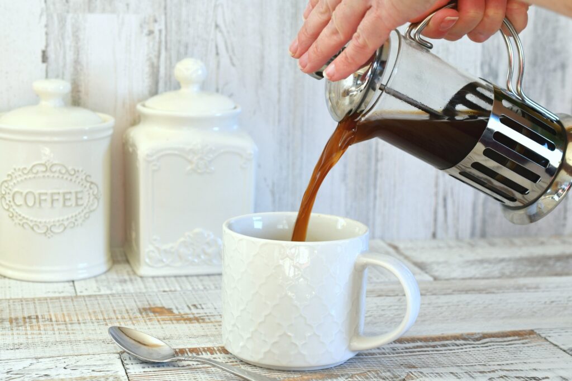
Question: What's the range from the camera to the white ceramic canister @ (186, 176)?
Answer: ~934 mm

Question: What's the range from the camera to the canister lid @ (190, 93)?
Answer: ~946 mm

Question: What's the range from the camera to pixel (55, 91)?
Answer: ~910 mm

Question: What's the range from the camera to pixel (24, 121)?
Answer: ~894 mm

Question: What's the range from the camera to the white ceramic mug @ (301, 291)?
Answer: ~732 mm

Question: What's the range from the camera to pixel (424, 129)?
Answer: ~767 mm

